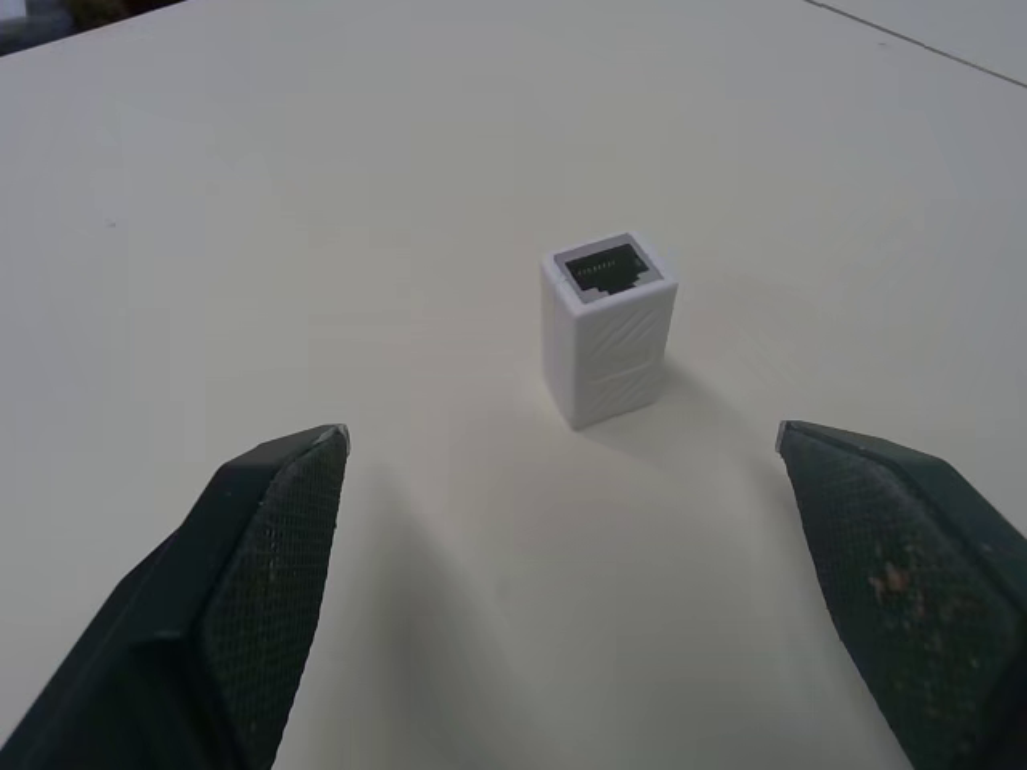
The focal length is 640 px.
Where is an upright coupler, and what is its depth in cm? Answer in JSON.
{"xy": [608, 328], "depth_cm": 10.5}
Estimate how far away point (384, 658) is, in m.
0.10
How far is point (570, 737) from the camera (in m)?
0.09
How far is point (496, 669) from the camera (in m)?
0.10
